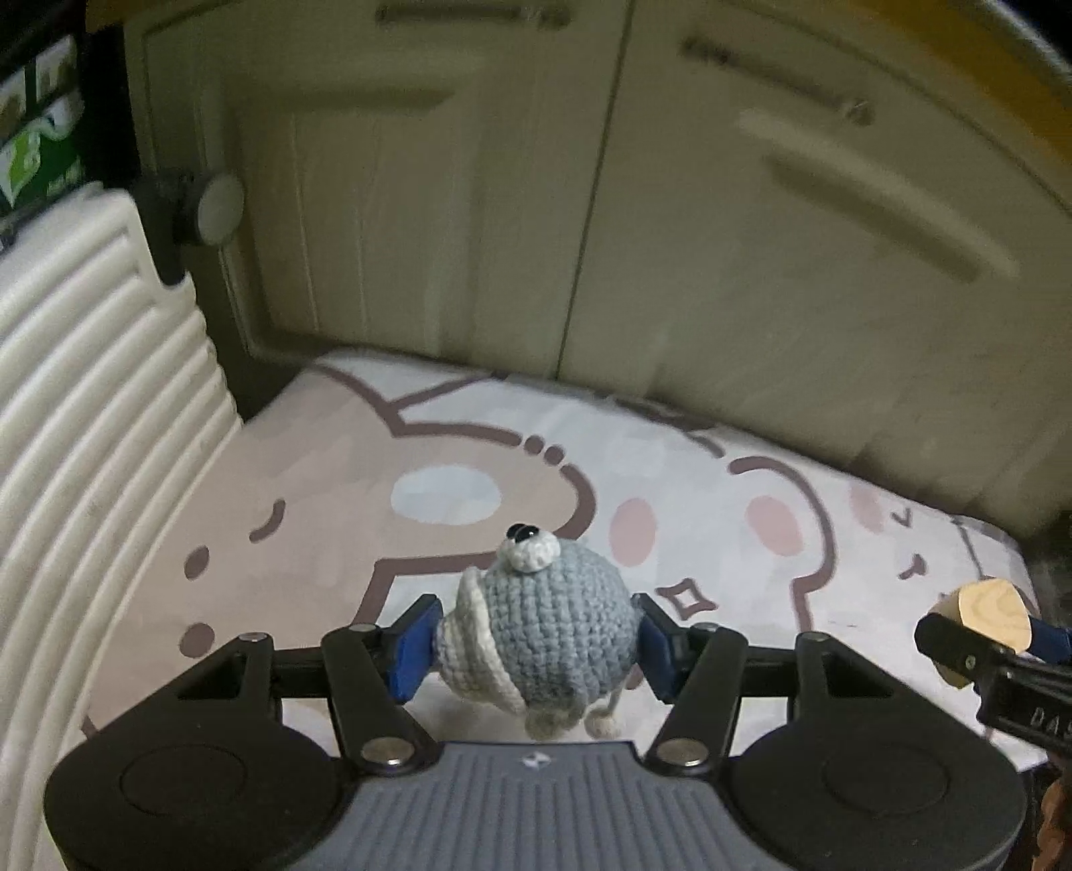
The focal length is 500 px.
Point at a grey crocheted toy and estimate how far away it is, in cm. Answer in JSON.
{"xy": [537, 636], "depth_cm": 11.6}
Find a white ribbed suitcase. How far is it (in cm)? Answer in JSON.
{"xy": [117, 407], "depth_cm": 19.5}
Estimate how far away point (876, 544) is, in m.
0.312
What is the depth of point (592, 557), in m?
0.129
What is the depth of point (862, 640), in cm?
26.2
